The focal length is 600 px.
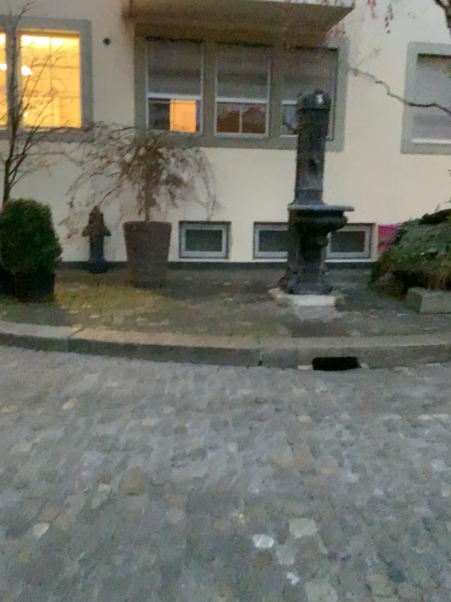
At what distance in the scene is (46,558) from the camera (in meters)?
2.04

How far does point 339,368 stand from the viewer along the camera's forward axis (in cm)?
470

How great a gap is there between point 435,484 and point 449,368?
222cm

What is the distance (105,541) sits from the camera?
2.16 meters

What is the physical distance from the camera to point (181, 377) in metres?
4.25

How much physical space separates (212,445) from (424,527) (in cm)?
112

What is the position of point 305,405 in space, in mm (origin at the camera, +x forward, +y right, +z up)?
(3753, 503, -658)

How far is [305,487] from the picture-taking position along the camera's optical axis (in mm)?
2626

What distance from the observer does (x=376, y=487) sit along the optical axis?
2651mm

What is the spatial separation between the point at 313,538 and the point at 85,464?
112cm

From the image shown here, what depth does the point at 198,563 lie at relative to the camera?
2054mm

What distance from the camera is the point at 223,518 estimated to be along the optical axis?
7.71ft

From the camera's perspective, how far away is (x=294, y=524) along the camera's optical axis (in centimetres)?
233

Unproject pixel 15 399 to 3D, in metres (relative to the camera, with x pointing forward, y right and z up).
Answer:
(3.57, -1.26, -0.59)

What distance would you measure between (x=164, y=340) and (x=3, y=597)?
3155mm

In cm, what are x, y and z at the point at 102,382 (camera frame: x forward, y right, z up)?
(399, -82, -55)
